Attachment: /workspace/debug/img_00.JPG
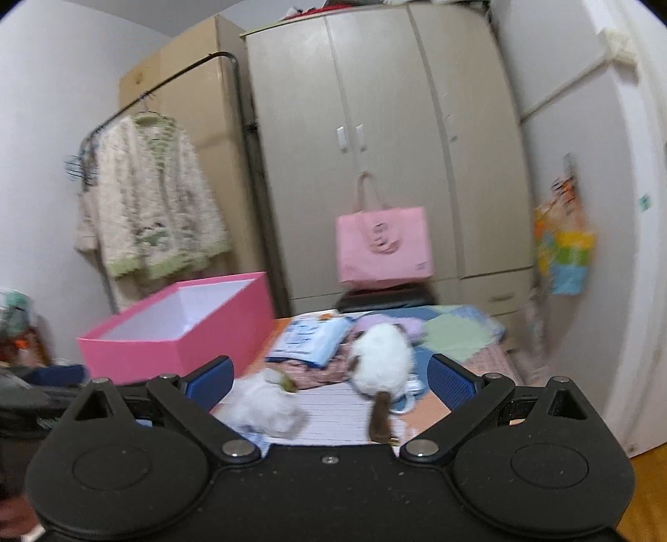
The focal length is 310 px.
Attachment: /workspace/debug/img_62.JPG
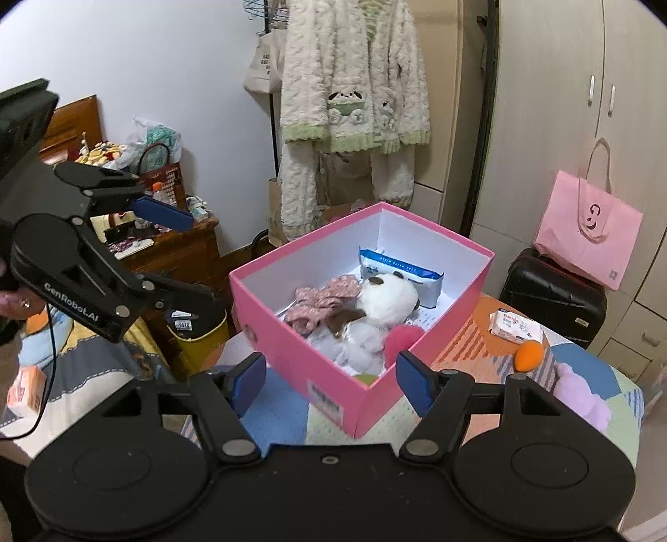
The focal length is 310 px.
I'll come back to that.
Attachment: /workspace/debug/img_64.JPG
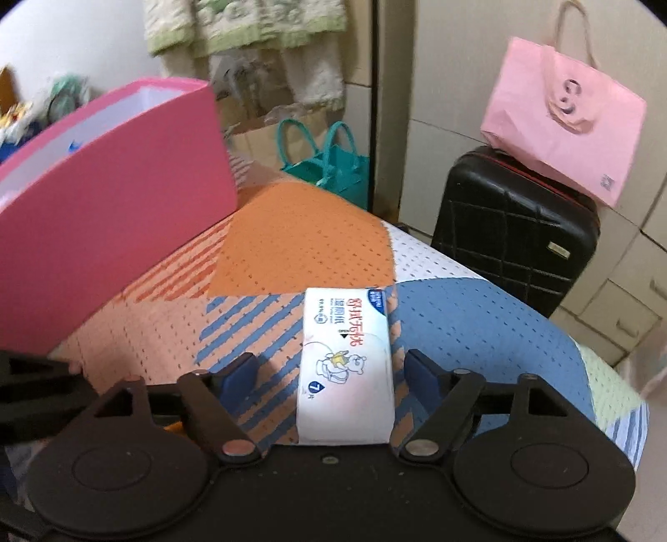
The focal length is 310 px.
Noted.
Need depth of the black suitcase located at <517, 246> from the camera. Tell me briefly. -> It's 0.548 metres away.
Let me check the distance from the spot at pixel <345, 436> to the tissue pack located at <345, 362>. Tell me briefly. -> Around 0.032 metres, point to point.
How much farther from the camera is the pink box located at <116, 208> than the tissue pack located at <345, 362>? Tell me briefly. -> Close to 0.034 metres.
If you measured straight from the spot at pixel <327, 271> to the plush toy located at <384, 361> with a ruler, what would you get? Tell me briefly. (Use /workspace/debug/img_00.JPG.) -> 0.939 metres or so.
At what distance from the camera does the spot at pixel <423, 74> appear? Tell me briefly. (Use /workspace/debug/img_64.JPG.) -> 0.634 metres.
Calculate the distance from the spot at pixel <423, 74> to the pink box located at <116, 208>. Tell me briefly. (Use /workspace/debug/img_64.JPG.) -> ~0.785 metres
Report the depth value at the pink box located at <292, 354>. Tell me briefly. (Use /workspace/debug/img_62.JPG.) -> Close to 0.302 metres.
